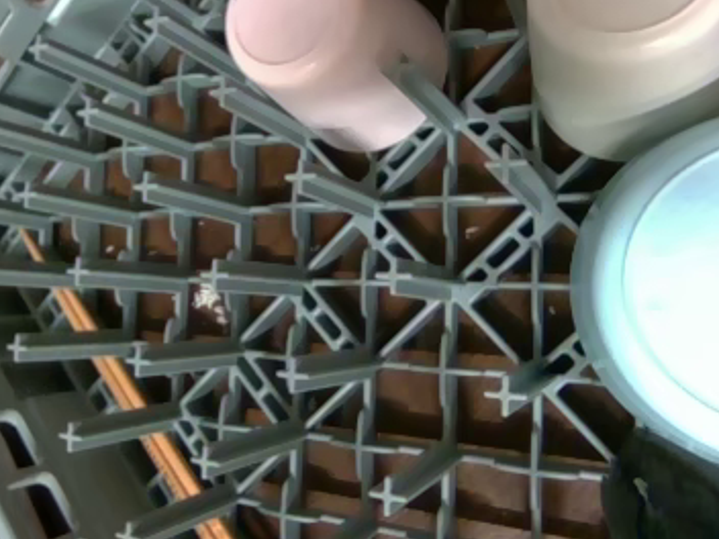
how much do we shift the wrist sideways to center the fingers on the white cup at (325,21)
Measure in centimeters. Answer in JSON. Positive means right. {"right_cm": 1.8}
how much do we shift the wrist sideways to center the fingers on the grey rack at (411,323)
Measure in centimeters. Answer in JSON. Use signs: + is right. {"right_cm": 6.3}
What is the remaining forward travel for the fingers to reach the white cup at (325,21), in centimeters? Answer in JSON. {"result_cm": 17.6}
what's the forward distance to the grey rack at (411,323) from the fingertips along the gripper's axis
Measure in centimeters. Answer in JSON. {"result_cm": 19.1}
